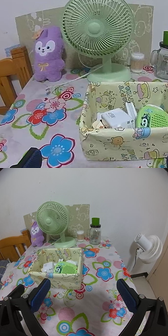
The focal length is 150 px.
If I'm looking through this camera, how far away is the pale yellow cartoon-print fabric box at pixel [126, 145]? 230 mm
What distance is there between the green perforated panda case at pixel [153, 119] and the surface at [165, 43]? 351 mm
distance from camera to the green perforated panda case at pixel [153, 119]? 265 mm
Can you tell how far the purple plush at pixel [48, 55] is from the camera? 575 mm
